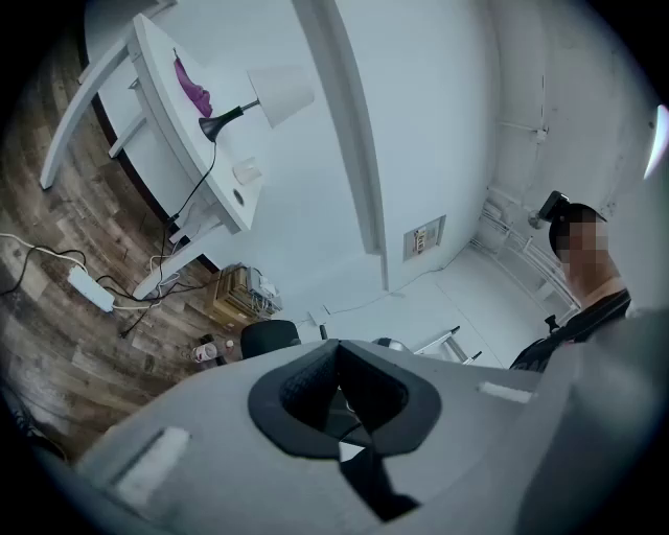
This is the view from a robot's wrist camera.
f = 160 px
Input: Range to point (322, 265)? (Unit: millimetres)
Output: Somewhere near 1435 mm.
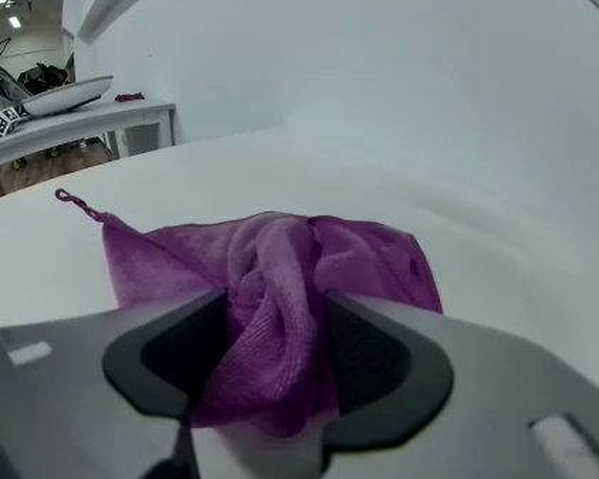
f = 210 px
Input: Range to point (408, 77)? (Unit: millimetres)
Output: Somewhere near 281 mm.
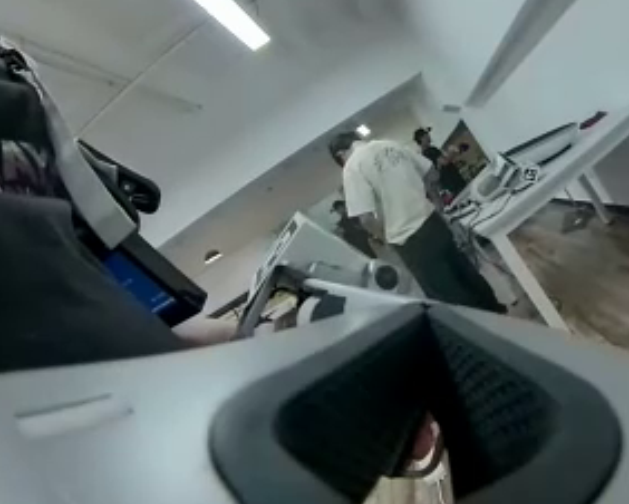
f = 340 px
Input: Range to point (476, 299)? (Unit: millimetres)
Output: Somewhere near 1585 mm.
